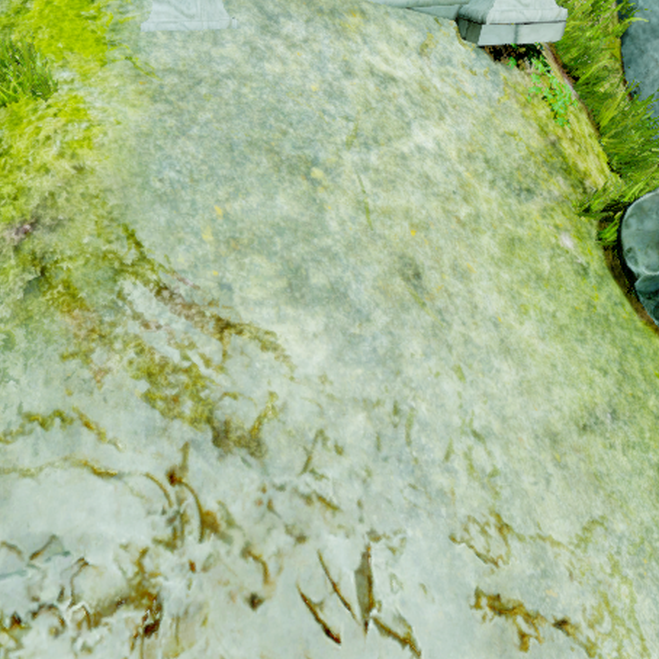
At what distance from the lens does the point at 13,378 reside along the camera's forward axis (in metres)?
2.11

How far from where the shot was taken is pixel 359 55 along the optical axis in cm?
358

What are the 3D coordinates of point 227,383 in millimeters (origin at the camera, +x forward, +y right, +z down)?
(2321, -533, 283)

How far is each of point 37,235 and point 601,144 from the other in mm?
4542

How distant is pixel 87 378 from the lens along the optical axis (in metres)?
2.16

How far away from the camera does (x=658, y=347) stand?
12.2 ft

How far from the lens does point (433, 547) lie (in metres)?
2.35

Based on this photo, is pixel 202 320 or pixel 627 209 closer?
pixel 202 320

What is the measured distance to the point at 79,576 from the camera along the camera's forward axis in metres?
1.92

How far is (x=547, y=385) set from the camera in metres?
3.07

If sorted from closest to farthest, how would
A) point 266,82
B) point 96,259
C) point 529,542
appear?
point 96,259, point 529,542, point 266,82

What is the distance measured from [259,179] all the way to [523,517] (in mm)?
2444

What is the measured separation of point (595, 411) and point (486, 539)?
4.09 feet

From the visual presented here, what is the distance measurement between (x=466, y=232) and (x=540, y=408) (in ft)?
4.05

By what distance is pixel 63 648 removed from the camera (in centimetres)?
183

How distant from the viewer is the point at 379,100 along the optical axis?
11.4 ft

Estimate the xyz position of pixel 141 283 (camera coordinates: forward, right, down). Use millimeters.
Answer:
(2381, -1002, -238)

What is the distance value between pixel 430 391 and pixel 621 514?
4.63 ft

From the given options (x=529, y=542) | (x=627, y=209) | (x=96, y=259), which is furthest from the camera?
(x=627, y=209)

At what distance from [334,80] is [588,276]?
91.5 inches

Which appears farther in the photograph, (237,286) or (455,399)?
(455,399)

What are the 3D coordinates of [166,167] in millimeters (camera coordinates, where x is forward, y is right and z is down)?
(2654, -953, -927)

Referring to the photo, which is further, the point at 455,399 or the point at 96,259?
the point at 455,399
